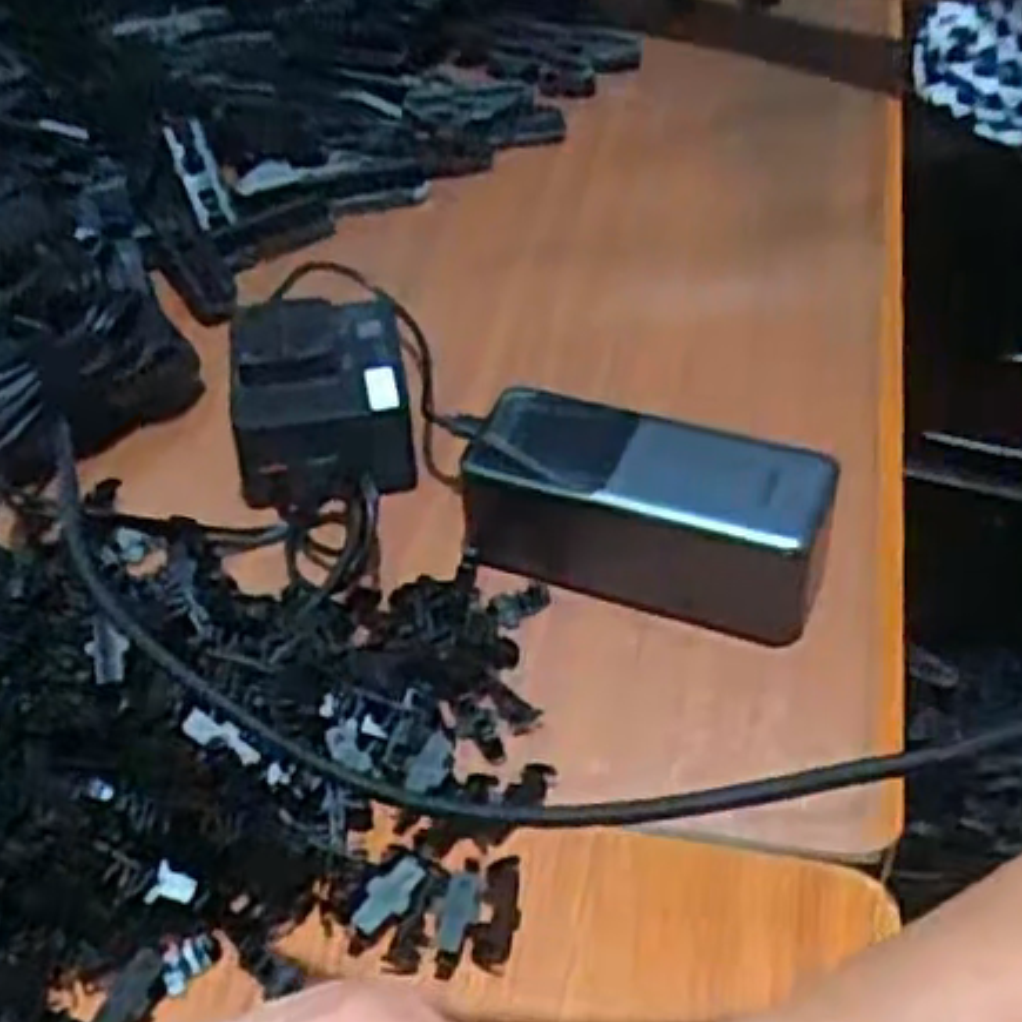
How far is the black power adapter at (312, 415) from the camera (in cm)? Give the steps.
Endpoints: (316, 296), (316, 506)
Actual size ~ 8.5 cm
Apparent size = 506 - 296 = 210 px
Focal length ~ 1360 px
Depth = focal length * actual size / apparent size = 1360 * 8.5 / 210 = 55.0 cm
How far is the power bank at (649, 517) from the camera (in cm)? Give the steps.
Endpoints: (459, 474), (825, 555)
Actual size ~ 13.6 cm
Apparent size = sqrt((825 - 459)**2 + (555 - 474)**2) = 375 px
Depth = focal length * actual size / apparent size = 1360 * 13.6 / 375 = 49.3 cm
